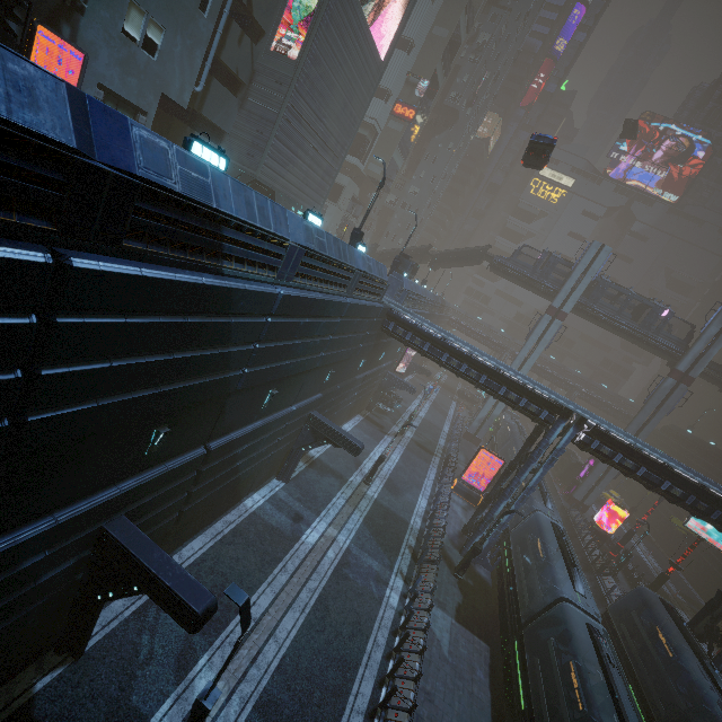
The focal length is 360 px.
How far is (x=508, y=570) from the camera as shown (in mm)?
22312

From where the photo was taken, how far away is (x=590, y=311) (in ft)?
136

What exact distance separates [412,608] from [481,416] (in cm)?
3075

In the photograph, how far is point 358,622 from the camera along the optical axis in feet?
52.7

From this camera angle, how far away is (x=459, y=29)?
1913 inches

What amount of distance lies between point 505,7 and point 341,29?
58023 millimetres

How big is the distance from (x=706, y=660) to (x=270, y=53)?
1568 inches

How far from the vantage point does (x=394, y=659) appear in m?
15.3

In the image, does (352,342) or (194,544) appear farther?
(352,342)

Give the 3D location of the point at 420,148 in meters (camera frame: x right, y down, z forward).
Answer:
(11.44, -41.09, 69.75)

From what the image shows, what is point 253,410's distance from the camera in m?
14.2

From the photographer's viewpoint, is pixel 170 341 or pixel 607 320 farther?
pixel 607 320

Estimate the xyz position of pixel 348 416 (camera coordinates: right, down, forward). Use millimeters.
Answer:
(-1204, 5182, 33500)

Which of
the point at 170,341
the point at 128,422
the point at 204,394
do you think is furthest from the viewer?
the point at 204,394

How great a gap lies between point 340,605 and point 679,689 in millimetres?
16441

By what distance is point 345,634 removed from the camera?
50.1 ft

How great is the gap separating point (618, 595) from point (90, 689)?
34.2 meters

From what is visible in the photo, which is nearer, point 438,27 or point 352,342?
point 352,342

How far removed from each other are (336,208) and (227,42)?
31.4 m

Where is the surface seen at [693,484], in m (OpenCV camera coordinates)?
(17.83, 6.63, 19.38)

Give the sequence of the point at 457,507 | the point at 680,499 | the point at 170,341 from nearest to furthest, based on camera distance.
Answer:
the point at 170,341
the point at 680,499
the point at 457,507

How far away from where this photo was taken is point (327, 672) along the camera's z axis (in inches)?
535

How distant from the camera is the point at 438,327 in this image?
1010 inches
